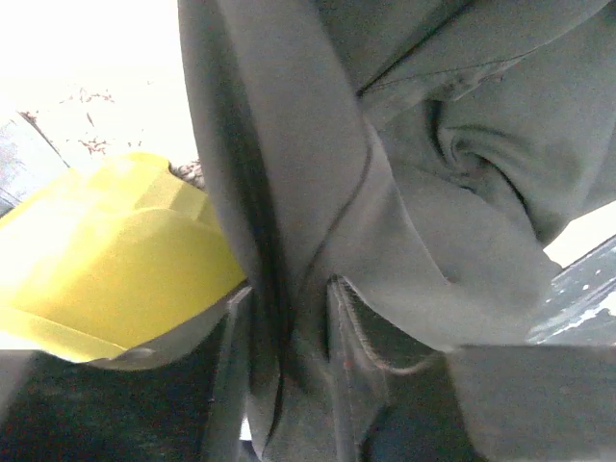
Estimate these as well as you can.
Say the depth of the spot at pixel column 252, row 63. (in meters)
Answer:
0.139 meters.
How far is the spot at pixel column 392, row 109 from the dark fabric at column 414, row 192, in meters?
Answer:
0.049 meters.
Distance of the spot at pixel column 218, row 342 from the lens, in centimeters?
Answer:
8.3 centimeters.
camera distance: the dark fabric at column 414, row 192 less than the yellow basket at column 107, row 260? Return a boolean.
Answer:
False
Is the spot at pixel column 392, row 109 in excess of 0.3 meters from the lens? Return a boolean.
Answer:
False
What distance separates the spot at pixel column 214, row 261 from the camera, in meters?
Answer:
0.199 meters.
